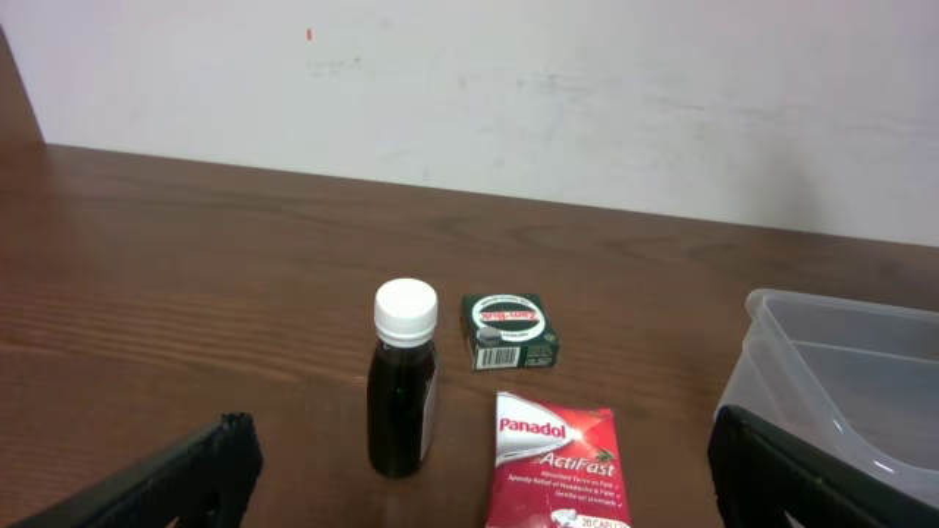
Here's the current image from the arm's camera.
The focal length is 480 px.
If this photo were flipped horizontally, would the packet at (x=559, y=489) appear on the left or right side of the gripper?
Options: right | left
left
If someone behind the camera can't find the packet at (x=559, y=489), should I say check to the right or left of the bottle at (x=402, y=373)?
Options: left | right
right
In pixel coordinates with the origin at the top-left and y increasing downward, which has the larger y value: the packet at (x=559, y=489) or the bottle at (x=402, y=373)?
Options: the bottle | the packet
the packet
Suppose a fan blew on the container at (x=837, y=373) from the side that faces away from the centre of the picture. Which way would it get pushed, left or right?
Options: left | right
left
